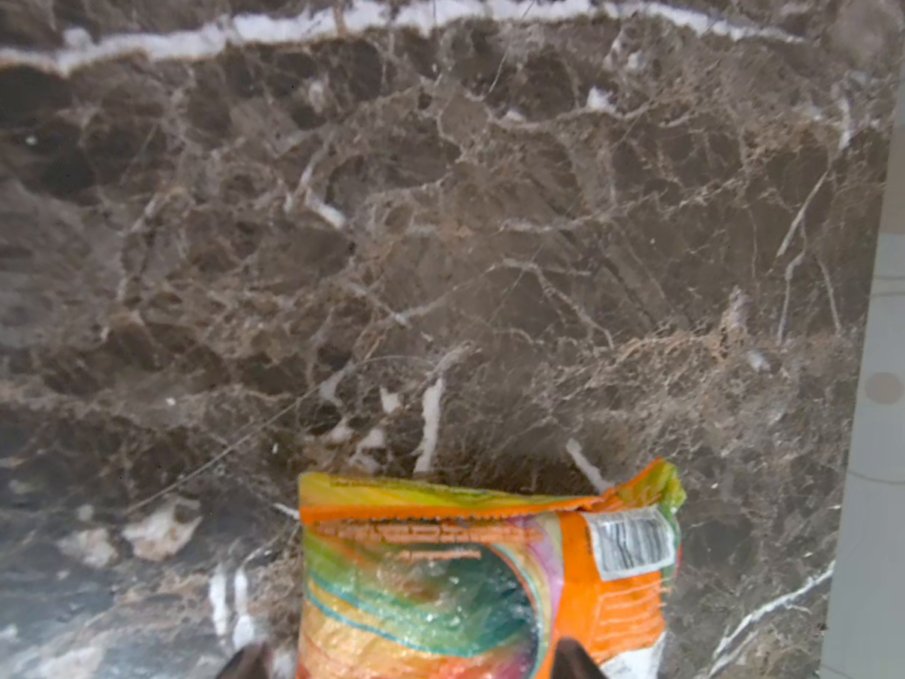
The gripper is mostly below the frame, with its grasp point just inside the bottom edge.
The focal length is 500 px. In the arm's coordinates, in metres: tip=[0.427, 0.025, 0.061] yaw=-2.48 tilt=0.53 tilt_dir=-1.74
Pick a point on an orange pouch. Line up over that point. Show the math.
Orange pouch: pixel (414, 562)
Where the gripper would land: (365, 611)
Offset right in the image ≈ 0.012 m
Offset up in the image ≈ 0.009 m
Image right, in the arm's axes = (cos(yaw), sin(yaw)) = (cos(-2.48), sin(-2.48)) = (-0.789, -0.614)
Image up, in the arm's axes = (-sin(yaw), cos(yaw)) = (0.614, -0.789)
Move = offset right * image right + offset up * image up = 0.012 * (-0.789, -0.614) + 0.009 * (0.614, -0.789) = (-0.004, -0.014) m
Target = tip + move = (0.427, 0.025) + (-0.004, -0.014) = (0.423, 0.011) m
Distance to move = sqrt((-0.004)^2 + (-0.014)^2) = 0.015 m
Lined up before the move (within 0.02 m)? 0.015 < 0.02, so yes
